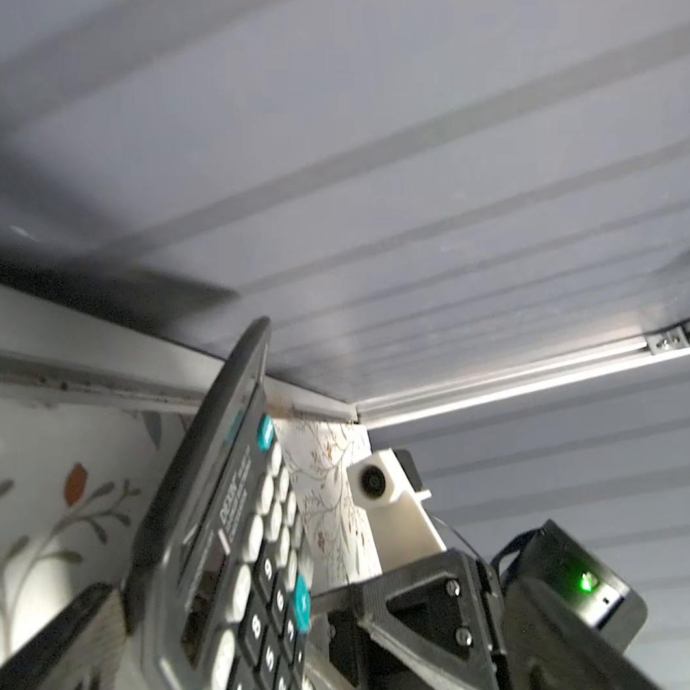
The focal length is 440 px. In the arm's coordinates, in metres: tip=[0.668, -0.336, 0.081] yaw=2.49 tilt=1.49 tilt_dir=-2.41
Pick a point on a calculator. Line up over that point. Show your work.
Calculator: at (225, 562)
Spot straight below the gripper: (186, 628)
Error right in the picture ≈ 0.013 m
Error up in the picture ≈ 0.021 m
Picture right, in the arm's axes = (cos(yaw), sin(yaw)) = (cos(2.49), sin(2.49)) = (-0.795, 0.606)
Picture up, in the arm's axes = (-sin(yaw), cos(yaw)) = (-0.606, -0.795)
Move = error right × picture right + error up × picture up = 0.013 × (-0.795, 0.606) + 0.021 × (-0.606, -0.795) = (-0.023, -0.009) m
Goal = tip + move = (0.668, -0.336) + (-0.023, -0.009) = (0.645, -0.345) m
Distance to move = √((-0.023)² + (-0.009)²) = 0.025 m
Already lined up (within 0.02 m)? 0.025 ≥ 0.02, so no
